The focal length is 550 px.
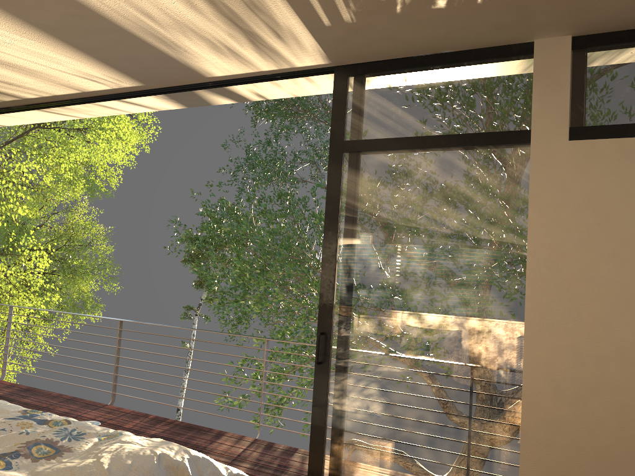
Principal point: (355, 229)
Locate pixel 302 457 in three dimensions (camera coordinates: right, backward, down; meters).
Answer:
(-0.38, -3.88, 1.61)

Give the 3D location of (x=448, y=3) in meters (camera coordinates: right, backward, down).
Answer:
(0.35, -2.10, -0.87)

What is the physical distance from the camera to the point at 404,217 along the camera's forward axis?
2818mm

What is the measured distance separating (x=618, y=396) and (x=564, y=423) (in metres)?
0.25

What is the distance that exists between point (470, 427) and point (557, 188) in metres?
1.18

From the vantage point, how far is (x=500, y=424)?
2504 mm

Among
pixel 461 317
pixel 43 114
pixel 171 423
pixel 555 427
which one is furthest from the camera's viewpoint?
pixel 43 114

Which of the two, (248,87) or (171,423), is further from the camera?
(171,423)

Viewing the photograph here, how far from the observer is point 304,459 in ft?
12.6

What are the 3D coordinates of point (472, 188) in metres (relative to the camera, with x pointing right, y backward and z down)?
(0.57, -2.67, -0.20)

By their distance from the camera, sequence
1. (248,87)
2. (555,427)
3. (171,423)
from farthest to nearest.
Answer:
(171,423)
(248,87)
(555,427)

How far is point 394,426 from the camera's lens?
2726 millimetres

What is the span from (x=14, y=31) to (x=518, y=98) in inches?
91.1

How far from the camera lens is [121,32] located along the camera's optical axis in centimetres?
245

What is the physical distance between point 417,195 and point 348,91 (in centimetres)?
73

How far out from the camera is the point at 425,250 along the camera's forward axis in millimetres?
2749

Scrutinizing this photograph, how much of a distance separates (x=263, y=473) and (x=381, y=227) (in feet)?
6.11

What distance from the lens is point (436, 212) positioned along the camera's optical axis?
2744 mm

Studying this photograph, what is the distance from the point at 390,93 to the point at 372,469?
194 cm

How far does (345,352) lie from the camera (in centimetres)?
289

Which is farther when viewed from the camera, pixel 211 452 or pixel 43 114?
pixel 43 114

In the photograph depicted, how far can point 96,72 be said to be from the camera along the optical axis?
323cm
